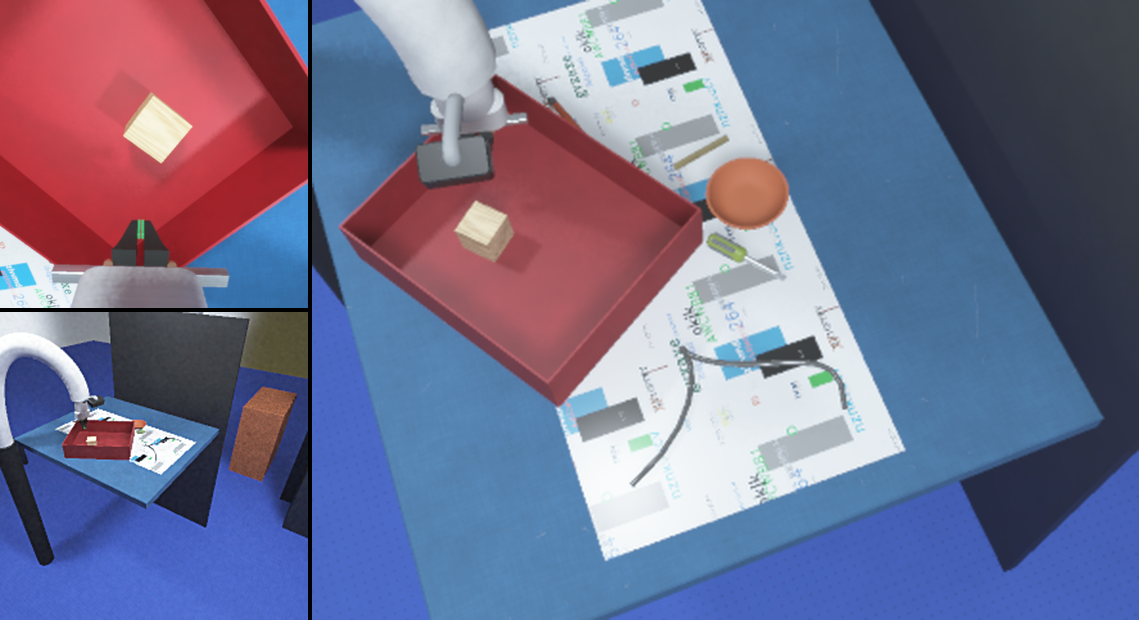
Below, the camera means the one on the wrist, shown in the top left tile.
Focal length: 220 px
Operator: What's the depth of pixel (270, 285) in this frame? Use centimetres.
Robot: about 28.1 centimetres
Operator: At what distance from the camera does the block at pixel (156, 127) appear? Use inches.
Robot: about 6.5 inches
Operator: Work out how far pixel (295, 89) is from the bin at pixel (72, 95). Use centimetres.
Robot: about 16.8 centimetres
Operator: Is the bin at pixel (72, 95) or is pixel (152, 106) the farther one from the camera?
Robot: the bin at pixel (72, 95)
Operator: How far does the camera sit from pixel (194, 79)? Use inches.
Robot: about 7.5 inches
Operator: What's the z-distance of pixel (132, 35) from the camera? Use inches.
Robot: about 6.9 inches
